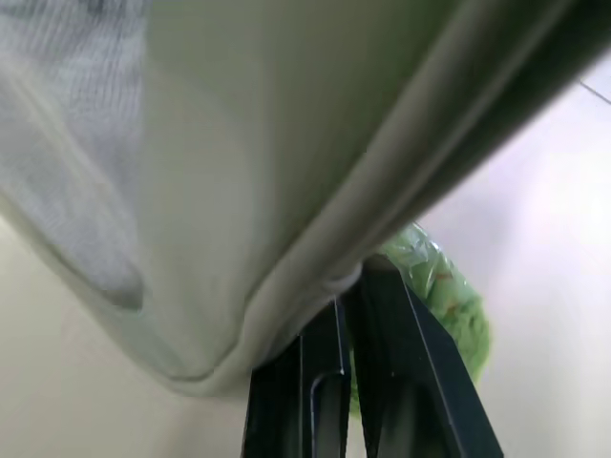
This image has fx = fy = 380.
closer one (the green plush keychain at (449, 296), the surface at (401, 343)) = the surface at (401, 343)
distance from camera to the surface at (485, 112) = 10 centimetres
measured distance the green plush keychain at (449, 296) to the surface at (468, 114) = 5 centimetres
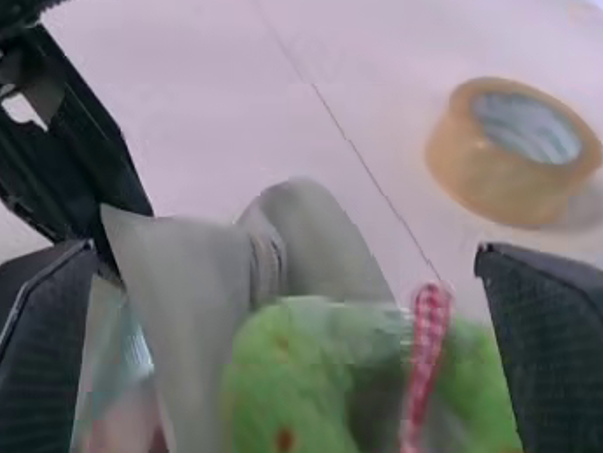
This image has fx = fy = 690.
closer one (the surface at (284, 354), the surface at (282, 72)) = the surface at (284, 354)
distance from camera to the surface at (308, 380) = 13 centimetres
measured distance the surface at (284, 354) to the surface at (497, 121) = 42 centimetres
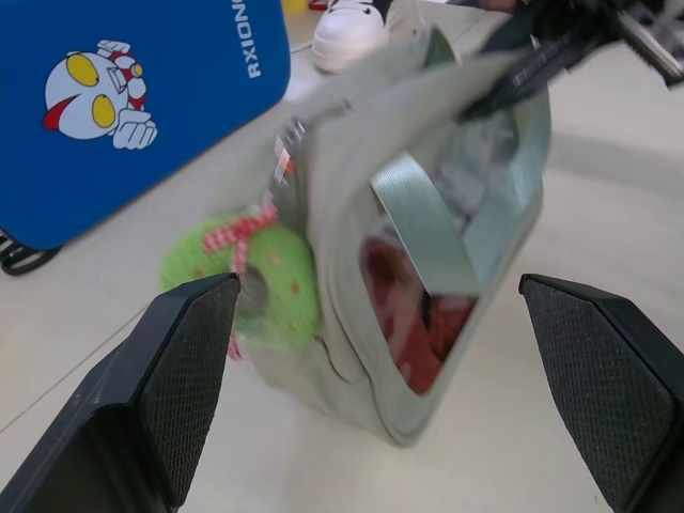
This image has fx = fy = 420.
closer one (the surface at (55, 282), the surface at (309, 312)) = the surface at (309, 312)
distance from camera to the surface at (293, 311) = 15 centimetres
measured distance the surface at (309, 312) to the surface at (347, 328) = 2 centimetres
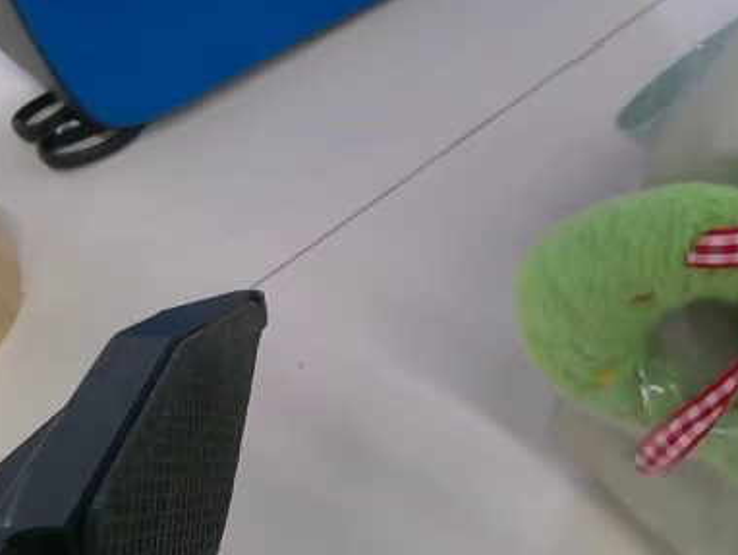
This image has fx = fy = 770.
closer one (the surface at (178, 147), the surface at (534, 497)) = the surface at (534, 497)
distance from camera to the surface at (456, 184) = 32 centimetres
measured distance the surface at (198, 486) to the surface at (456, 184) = 26 centimetres
